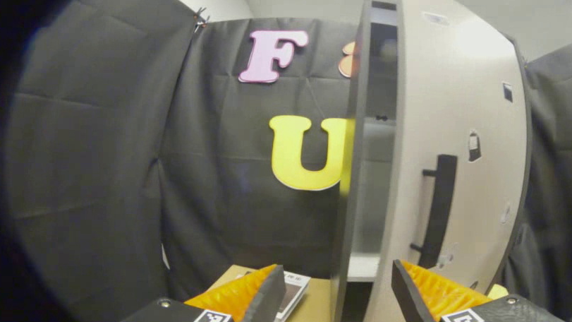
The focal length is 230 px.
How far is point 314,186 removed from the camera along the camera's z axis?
35.46 inches

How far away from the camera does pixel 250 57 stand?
1057 millimetres

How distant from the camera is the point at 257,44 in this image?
105.5 cm

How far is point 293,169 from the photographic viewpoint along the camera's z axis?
93.3 cm

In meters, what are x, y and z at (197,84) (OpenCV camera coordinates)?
(-0.478, -0.434, 1.043)

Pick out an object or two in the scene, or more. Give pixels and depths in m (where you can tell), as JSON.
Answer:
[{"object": "cabinet", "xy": [350, 186], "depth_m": 0.364}, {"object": "black handle", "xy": [439, 207]}]

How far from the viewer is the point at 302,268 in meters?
0.90

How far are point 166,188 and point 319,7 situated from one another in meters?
2.96

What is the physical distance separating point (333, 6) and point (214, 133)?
2622mm

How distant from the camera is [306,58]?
1.01 m

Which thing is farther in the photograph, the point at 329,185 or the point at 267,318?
the point at 329,185

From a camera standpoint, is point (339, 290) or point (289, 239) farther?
point (289, 239)

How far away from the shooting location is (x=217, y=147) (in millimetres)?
1011

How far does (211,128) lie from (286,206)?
21.00 inches

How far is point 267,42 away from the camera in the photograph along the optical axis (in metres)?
1.05

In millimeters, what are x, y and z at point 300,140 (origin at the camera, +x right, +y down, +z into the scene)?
(58, -96, 951)

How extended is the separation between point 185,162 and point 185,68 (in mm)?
566

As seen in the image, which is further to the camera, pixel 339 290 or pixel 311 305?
pixel 311 305
